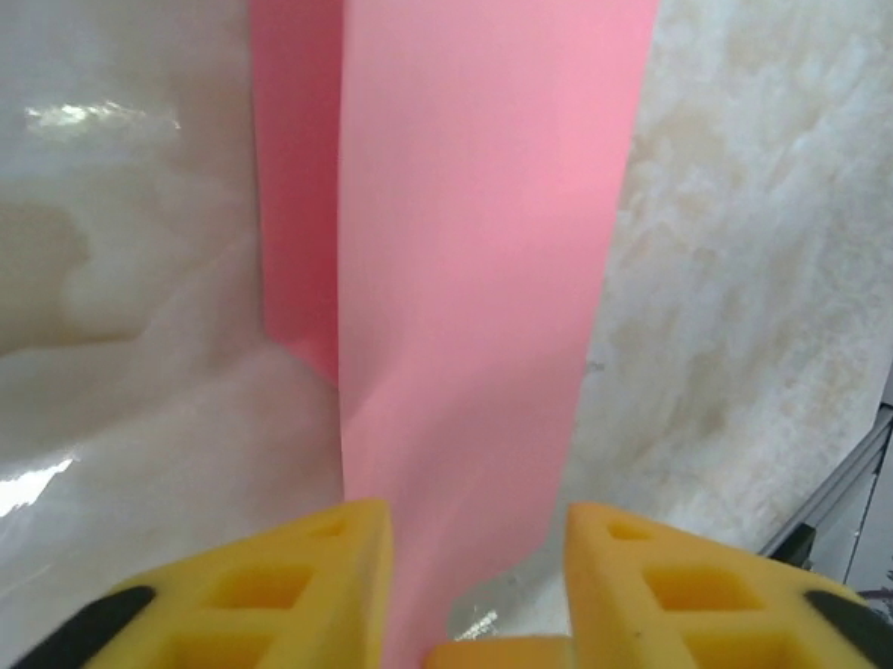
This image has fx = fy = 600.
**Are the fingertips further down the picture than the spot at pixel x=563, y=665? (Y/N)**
N

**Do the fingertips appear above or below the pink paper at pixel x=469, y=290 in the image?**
below

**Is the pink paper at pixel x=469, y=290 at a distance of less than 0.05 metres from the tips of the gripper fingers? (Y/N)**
N

